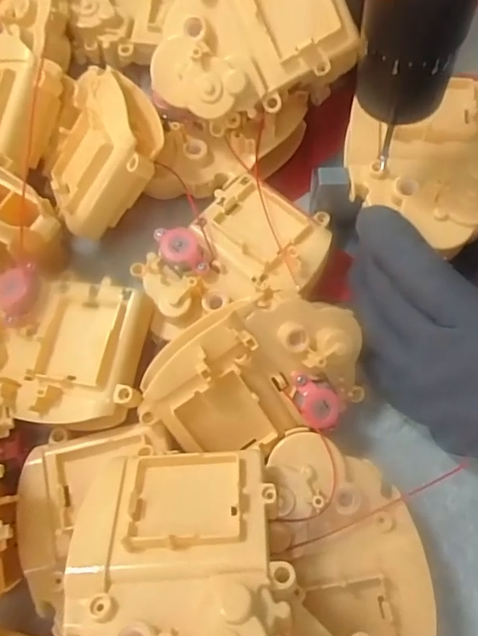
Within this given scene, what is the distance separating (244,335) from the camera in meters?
0.217

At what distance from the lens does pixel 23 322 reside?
24.8cm

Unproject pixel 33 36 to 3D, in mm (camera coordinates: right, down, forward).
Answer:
(-118, -163, 305)

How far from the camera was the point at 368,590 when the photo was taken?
8.11 inches

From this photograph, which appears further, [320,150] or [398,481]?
[320,150]

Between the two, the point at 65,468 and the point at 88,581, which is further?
the point at 65,468

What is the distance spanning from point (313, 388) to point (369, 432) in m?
0.051

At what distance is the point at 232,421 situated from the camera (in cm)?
23.2

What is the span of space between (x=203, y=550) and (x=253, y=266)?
137mm

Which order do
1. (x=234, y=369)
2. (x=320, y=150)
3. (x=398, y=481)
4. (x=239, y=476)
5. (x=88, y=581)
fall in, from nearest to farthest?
(x=88, y=581) < (x=239, y=476) < (x=234, y=369) < (x=398, y=481) < (x=320, y=150)

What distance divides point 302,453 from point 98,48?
0.266 meters

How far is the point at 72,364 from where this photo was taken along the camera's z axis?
23.7cm

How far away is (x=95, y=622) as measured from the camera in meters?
0.164

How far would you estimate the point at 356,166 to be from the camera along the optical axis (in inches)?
9.80

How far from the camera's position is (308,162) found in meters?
0.307

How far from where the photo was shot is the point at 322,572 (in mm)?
210

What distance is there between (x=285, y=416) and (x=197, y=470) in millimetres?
56

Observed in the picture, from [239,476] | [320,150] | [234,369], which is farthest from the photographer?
[320,150]

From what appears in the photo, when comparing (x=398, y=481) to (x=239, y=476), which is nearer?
(x=239, y=476)

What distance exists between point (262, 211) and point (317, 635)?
191 millimetres

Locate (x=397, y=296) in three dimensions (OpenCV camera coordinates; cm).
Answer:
(7.0, -0.9, 22.6)

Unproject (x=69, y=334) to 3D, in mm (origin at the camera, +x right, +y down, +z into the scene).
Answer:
(-79, 8, 243)

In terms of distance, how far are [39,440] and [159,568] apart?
9.9 cm
